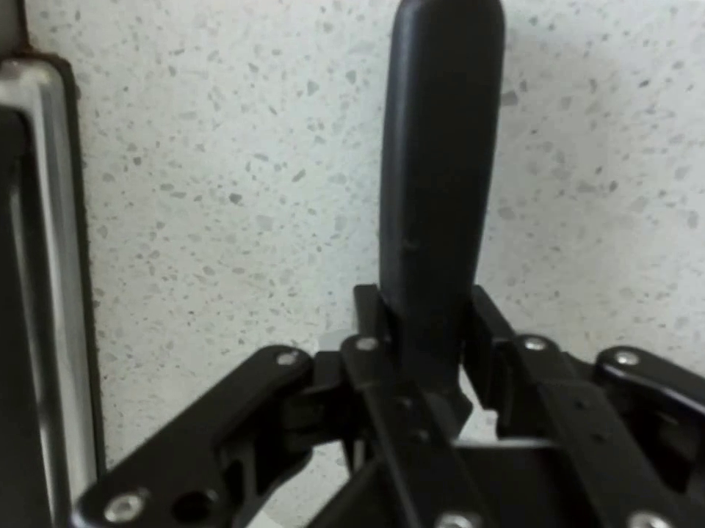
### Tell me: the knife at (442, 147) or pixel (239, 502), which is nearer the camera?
pixel (239, 502)

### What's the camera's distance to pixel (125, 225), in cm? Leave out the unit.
17.7

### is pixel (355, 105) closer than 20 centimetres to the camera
Yes

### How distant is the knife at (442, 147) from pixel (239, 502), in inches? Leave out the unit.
3.6

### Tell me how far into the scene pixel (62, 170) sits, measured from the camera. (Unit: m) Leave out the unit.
0.164

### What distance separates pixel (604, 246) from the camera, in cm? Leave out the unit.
17.2

